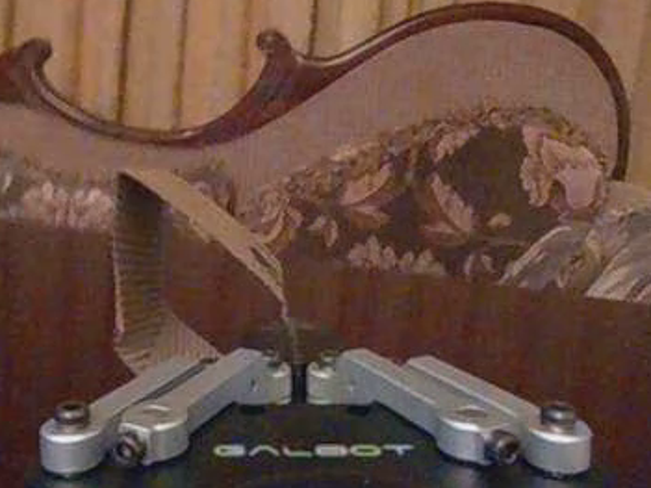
Question: The point at (568,6) — depth in meters? Leave out the unit.
Answer: 2.10

Question: How far from the camera would you say the point at (78,370) is in meters? Leave out the unit.
Answer: 0.31

Question: Can you tell how far the point at (36,136) is from the camera in meters? Leave out the unit.
Answer: 1.62

Question: From where the camera sits, does the point at (47,192) lie nearer than the point at (23,268)?
Answer: No

